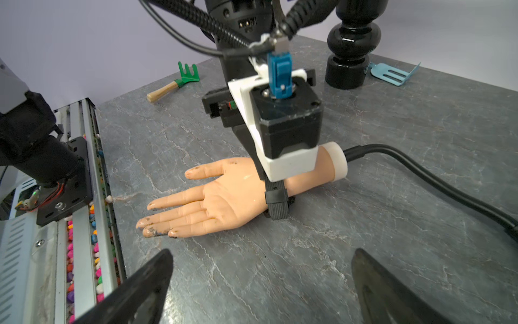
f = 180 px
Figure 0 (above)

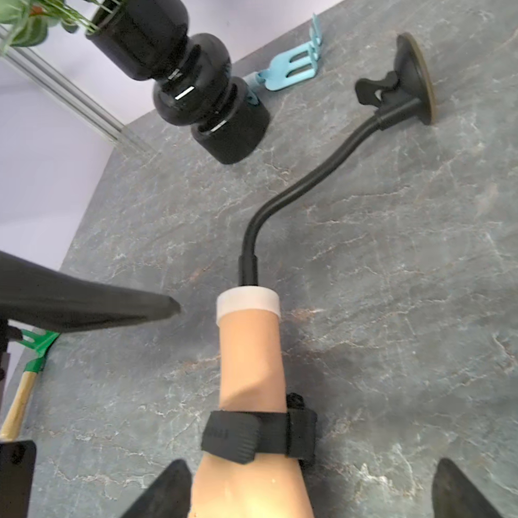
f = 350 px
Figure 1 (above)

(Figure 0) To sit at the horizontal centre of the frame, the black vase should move left.
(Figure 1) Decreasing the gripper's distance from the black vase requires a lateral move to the left.
